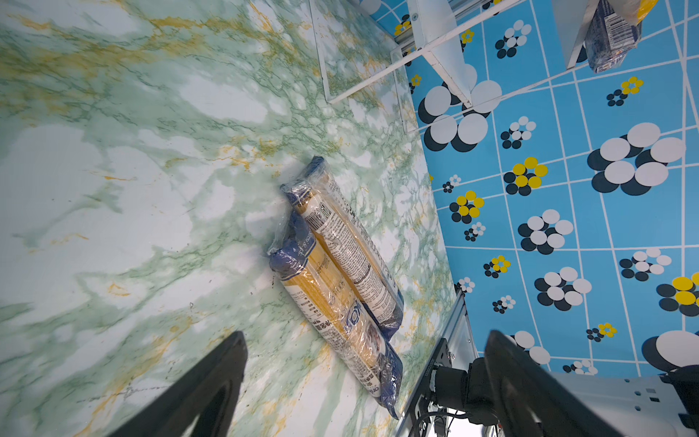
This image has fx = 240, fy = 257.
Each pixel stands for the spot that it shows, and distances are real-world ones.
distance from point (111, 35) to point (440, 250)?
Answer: About 0.681 m.
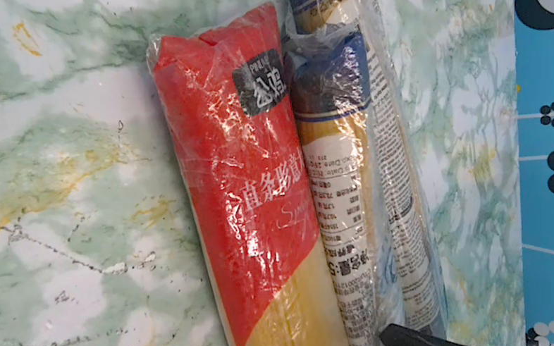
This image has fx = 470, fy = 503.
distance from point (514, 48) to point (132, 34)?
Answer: About 0.609 m.
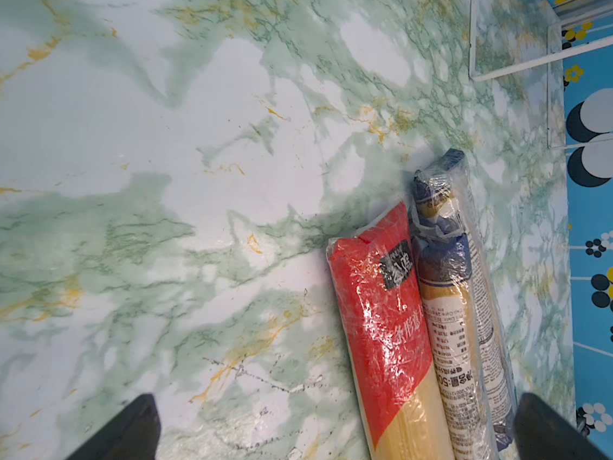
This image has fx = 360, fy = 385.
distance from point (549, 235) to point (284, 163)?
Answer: About 0.520 m.
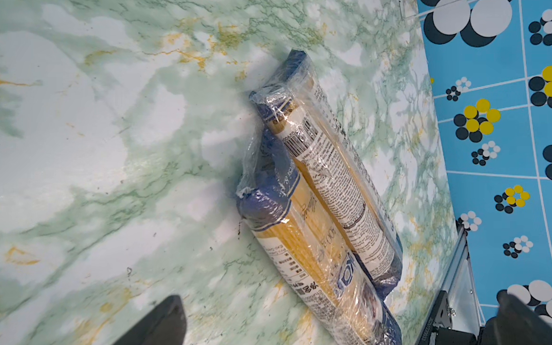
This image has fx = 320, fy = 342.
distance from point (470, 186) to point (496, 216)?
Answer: About 0.085 m.
